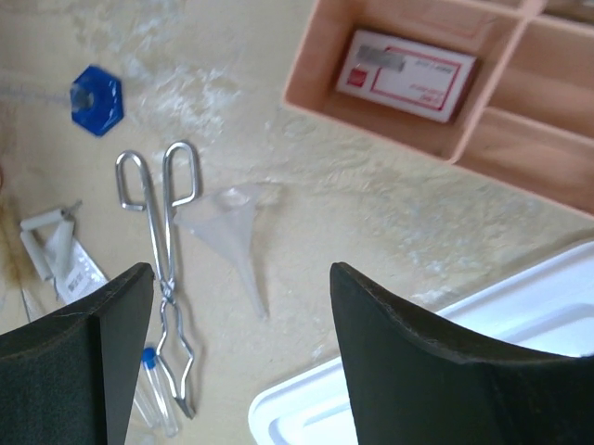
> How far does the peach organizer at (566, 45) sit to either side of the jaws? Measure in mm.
Roughly 135 millimetres right.
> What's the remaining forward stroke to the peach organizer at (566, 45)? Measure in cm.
Around 8.1 centimetres forward.
